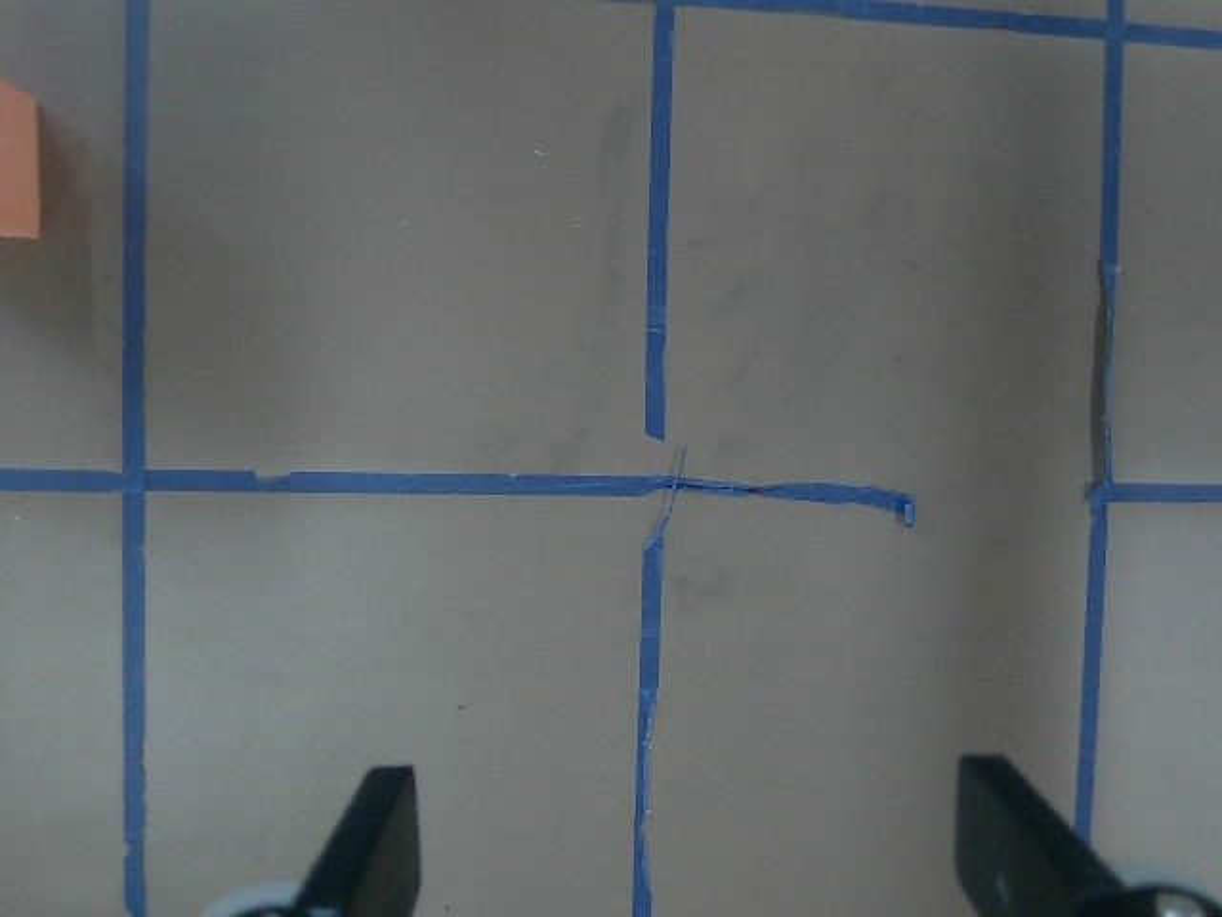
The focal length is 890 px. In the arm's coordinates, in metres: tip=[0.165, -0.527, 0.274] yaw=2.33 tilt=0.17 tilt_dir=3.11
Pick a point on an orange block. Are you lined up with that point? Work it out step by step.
Orange block: pixel (20, 109)
Going straight down, the gripper lands at: (578, 588)
Offset right in the image: about -0.241 m
Offset up in the image: about 0.222 m
Image right, in the arm's axes = (cos(yaw), sin(yaw)) = (cos(2.33), sin(2.33)) = (-0.688, 0.725)
Image up, in the arm's axes = (-sin(yaw), cos(yaw)) = (-0.725, -0.688)
Move = offset right * image right + offset up * image up = -0.241 * (-0.688, 0.725) + 0.222 * (-0.725, -0.688) = (0.005, -0.327) m
New position = tip + move = (0.165, -0.527) + (0.005, -0.327) = (0.170, -0.854) m
Distance to move = sqrt(0.005^2 + (-0.327)^2) = 0.327 m
Lined up (within 0.02 m)? 0.327 >= 0.02, so no
